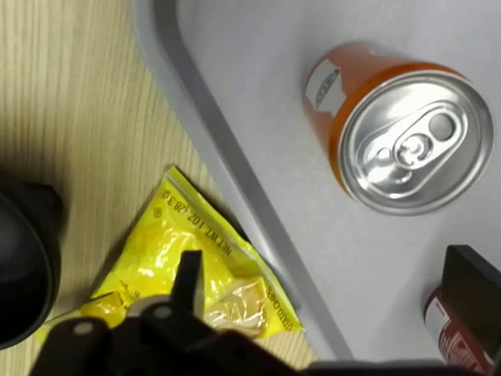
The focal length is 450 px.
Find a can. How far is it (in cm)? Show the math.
Position in the image: (397, 112)
Edge pixels: (370, 207), (417, 60)
Span in pixels = sqrt((417 - 370)^2 + (207 - 60)^2) = 154 px
Real span ≈ 5.2 cm
Distance = focal length * real span / span in pixels = 450 * 5.2 / 154 = 15.2 cm
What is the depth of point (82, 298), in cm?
31.8
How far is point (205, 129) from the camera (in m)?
0.25
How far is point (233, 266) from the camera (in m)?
0.26
